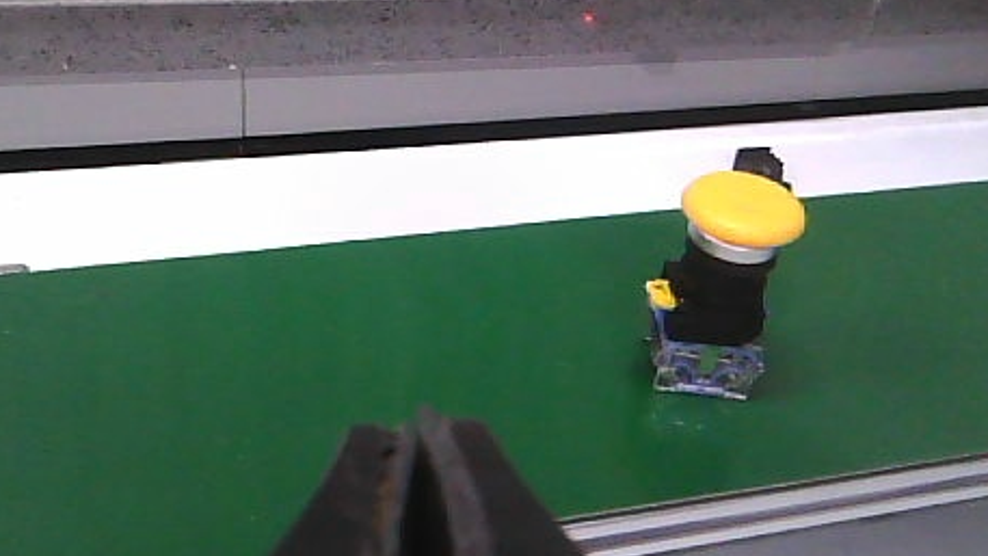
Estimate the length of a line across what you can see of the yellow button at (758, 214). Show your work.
True size ≈ 4.0 cm
Opposite edges: (685, 190), (802, 229)
Size in the image = √((802 − 685)² + (229 − 190)²) = 123 px
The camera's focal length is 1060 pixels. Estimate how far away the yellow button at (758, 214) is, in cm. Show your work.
Distance = focal length × true size ÷ size in the image = 1060 × 4.0 ÷ 123 = 34.5 cm
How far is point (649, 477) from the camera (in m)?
0.343
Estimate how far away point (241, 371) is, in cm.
37.1
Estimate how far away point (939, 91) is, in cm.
68.5
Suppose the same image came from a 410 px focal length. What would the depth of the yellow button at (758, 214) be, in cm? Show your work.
Distance = focal length × true size ÷ size in the image = 410 × 4.0 ÷ 123 = 13.3 cm
